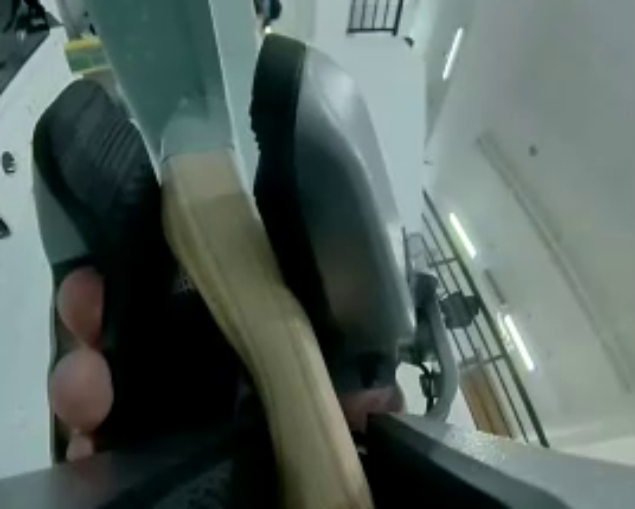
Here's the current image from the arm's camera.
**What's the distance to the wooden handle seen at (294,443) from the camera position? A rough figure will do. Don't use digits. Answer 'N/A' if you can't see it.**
eight centimetres

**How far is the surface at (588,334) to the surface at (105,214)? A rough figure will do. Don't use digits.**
six hundred two centimetres

